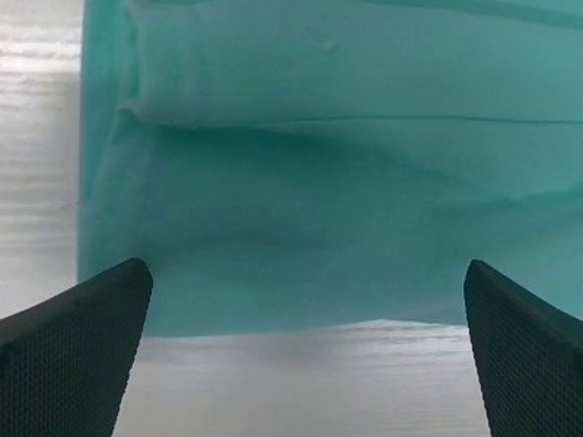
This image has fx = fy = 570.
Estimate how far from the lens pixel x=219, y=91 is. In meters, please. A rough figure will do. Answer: 0.17m
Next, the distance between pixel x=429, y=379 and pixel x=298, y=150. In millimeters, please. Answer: 102mm
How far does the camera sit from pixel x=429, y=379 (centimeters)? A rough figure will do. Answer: 21cm
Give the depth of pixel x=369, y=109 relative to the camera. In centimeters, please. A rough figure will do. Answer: 18cm
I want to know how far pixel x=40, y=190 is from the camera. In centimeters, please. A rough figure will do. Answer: 17cm
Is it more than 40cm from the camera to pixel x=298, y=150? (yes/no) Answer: no
